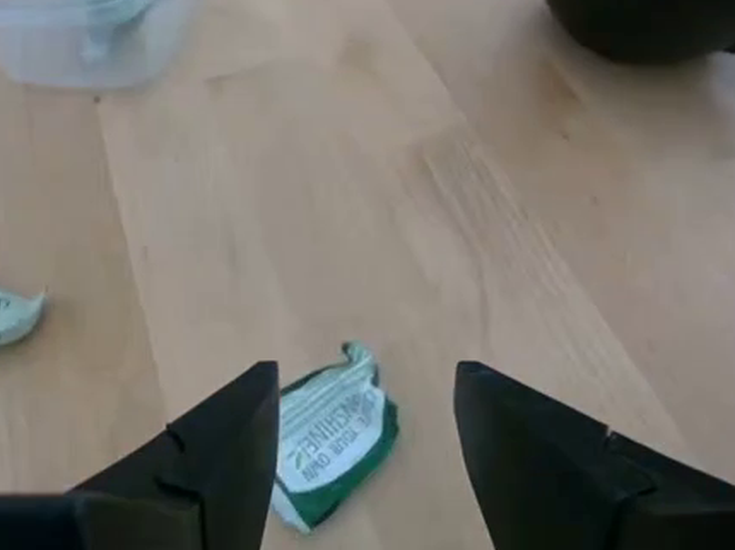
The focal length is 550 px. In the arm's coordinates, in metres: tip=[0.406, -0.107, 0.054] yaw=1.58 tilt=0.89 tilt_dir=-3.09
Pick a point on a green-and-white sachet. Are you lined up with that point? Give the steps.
Green-and-white sachet: pixel (335, 443)
Going straight down, the gripper lands at: (360, 451)
Offset right in the image ≈ -0.007 m
Offset up in the image ≈ 0.002 m
Image right, in the arm's axes = (cos(yaw), sin(yaw)) = (cos(1.58), sin(1.58)) = (-0.009, 1.000)
Image up, in the arm's axes = (-sin(yaw), cos(yaw)) = (-1.000, -0.009)
Move = offset right * image right + offset up * image up = -0.007 * (-0.009, 1.000) + 0.002 * (-1.000, -0.009) = (-0.002, -0.007) m
Goal = tip + move = (0.406, -0.107) + (-0.002, -0.007) = (0.404, -0.114) m
Distance to move = sqrt((-0.002)^2 + (-0.007)^2) = 0.007 m
Lined up (within 0.02 m)? 0.007 < 0.02, so yes
